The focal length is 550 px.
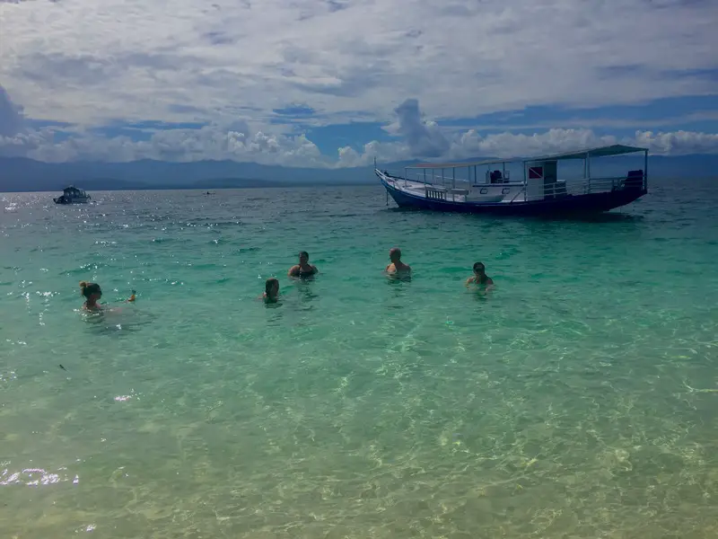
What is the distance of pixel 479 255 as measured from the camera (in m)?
21.3

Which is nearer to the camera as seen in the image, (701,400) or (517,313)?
(701,400)

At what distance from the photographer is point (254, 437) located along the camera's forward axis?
238 inches

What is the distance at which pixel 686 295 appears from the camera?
1271cm

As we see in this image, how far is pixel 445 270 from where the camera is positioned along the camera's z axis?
17.2 meters

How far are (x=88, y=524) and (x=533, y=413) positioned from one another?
4703mm

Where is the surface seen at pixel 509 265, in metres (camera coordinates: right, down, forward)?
(5.05, -0.14, 18.38)

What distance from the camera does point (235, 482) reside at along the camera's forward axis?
519cm

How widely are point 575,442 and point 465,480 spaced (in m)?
1.42

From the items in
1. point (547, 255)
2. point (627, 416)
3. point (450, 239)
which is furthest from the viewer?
point (450, 239)

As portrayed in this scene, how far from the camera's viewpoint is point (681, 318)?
10430mm

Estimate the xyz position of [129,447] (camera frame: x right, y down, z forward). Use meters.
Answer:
(-2.47, 1.92, 5.90)

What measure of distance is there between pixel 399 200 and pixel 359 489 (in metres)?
46.9

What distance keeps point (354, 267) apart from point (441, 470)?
1328cm

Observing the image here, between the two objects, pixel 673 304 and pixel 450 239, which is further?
pixel 450 239

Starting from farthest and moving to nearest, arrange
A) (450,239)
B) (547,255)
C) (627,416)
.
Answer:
(450,239) > (547,255) > (627,416)

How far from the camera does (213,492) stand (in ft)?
16.5

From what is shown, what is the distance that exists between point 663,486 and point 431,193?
42982mm

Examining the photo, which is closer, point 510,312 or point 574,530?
point 574,530

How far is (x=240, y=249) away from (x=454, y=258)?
10201 millimetres

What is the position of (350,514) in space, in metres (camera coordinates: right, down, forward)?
(-0.07, 2.09, 4.68)

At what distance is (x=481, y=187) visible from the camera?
43438 mm

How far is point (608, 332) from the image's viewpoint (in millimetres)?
9531
